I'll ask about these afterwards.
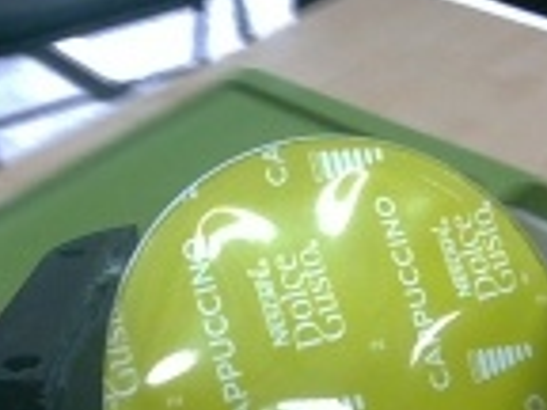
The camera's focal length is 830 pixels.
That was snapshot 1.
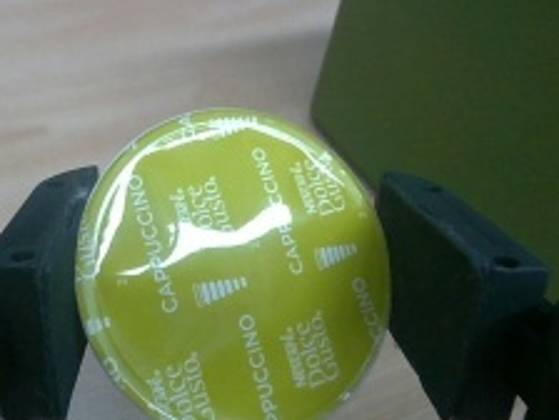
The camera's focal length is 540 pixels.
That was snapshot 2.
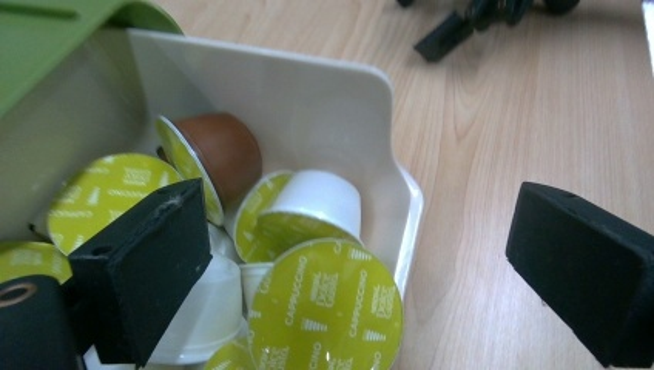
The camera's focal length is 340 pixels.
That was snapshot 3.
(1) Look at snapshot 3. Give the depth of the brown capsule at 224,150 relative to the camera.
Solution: ~13.7 centimeters
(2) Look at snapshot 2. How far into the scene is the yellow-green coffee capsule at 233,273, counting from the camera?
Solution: ~8.8 centimeters
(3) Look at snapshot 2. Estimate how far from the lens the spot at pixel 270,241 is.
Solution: ~9.0 centimeters
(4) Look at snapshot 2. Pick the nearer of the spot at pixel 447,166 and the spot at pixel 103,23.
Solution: the spot at pixel 447,166
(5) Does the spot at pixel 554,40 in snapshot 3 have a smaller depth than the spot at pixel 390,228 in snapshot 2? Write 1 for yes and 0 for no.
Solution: 0
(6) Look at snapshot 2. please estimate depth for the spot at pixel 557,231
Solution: ~15.0 centimeters
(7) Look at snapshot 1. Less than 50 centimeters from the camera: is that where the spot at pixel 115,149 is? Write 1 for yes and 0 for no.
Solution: 1
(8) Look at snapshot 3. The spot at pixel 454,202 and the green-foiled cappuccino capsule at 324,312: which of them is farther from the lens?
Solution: the spot at pixel 454,202
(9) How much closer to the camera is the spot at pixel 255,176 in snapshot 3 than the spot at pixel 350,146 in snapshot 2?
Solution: 6.0 centimeters
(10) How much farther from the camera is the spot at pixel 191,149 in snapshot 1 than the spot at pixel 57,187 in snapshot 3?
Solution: 14.0 centimeters
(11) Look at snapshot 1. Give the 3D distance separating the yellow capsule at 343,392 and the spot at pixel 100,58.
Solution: ~171.1 centimeters
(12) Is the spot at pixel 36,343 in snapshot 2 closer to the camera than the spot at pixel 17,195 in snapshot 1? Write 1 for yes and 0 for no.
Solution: 1
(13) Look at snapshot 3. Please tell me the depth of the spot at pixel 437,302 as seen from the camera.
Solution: ~18.1 centimeters
